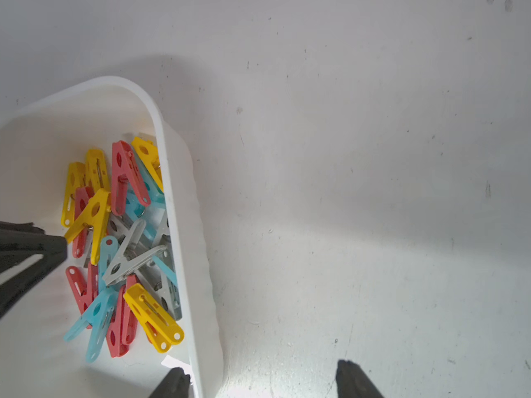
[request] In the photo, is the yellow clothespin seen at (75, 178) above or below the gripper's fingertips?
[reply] above
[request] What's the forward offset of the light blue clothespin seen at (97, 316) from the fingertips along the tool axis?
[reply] about 10.0 centimetres
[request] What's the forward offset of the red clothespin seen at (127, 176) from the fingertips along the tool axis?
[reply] about 15.1 centimetres
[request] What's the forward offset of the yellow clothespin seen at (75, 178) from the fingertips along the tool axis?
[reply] about 16.9 centimetres
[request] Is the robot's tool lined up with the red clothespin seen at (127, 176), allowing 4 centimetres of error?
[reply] no
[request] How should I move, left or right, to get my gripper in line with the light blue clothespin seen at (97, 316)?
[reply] left
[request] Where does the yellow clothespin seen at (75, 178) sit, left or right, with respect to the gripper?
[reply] left
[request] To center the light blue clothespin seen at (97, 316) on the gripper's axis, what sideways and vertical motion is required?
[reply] left by 11.2 centimetres, down by 8.1 centimetres
